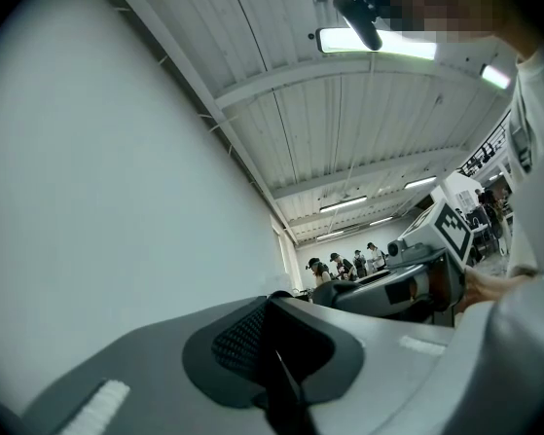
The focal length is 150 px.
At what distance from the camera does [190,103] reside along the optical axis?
1078mm

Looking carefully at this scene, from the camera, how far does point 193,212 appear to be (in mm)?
807

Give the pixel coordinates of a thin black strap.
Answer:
[288, 410]

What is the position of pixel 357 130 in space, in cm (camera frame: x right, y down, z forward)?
(126.3, -130.6, 184.7)

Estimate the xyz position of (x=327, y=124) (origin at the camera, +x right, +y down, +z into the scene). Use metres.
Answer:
(0.732, -1.255, 1.725)

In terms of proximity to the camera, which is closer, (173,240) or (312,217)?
(173,240)

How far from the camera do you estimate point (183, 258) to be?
624mm

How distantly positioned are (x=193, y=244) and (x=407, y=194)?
5.319m

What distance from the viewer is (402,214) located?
4.075 meters

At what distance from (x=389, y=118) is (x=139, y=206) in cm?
293.2

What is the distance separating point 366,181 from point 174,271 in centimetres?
380.4

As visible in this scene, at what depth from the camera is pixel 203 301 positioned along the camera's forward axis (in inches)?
25.11

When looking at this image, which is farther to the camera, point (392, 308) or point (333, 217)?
point (333, 217)

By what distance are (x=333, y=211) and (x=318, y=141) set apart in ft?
7.579

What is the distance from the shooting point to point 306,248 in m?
4.372

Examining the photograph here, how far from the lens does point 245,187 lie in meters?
2.080

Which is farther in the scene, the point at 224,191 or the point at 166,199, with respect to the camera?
the point at 224,191

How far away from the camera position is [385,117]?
161.0cm
